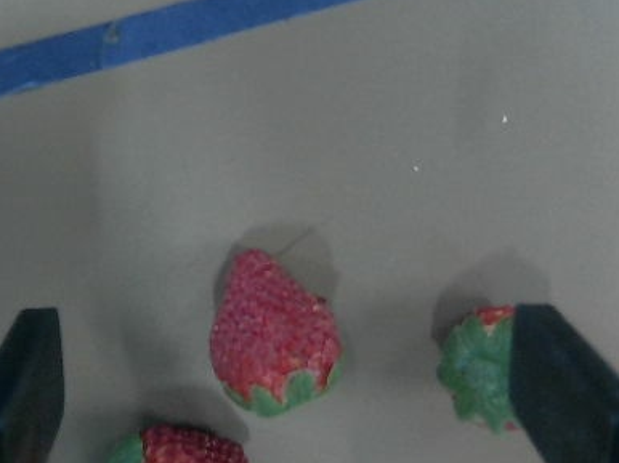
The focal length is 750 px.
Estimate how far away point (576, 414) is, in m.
0.116
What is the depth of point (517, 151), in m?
0.188
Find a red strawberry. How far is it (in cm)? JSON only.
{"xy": [276, 346], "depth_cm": 16.7}
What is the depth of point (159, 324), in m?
0.186
